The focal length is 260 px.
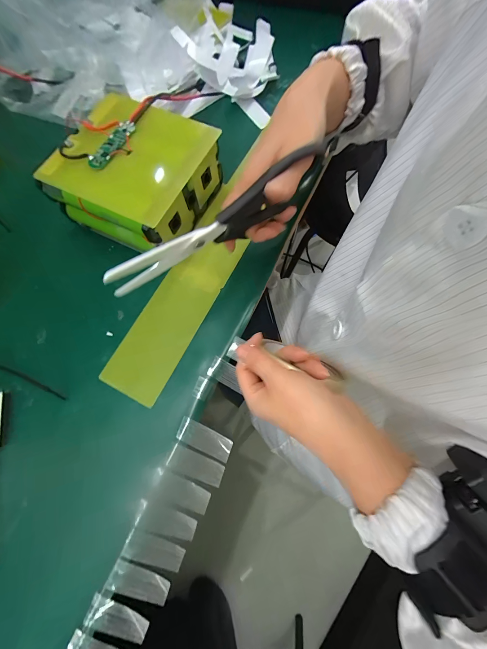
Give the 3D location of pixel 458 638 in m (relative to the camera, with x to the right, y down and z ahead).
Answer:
(0.106, 0.155, 0.128)

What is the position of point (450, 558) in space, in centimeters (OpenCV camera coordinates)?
(10.8, 12.1, 13.4)

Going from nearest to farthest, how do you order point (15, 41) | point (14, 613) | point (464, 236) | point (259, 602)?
point (464, 236) < point (14, 613) < point (15, 41) < point (259, 602)

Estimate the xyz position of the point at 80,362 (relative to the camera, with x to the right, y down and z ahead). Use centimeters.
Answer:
(-17.4, 4.1, 27.7)

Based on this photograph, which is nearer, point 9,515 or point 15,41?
point 9,515

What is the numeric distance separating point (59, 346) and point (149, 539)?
0.209 m

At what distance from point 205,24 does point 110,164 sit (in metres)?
0.365

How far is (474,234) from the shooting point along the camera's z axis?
131 mm

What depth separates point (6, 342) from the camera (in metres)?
0.279

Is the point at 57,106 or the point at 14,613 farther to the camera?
the point at 57,106

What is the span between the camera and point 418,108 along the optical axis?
20.7 centimetres

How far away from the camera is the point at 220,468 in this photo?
0.237 metres

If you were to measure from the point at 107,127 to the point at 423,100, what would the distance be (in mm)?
288

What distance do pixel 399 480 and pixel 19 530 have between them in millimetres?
312

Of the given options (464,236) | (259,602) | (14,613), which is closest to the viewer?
(464,236)

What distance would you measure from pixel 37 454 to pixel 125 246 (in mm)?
237

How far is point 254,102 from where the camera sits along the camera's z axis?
1.260 feet

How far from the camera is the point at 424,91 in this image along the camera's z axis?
0.204 meters

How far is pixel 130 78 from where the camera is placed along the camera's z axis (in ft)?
1.132

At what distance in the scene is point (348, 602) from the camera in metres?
0.719

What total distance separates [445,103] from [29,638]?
51.6 centimetres

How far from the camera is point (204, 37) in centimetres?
42.1

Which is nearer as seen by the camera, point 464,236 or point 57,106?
point 464,236
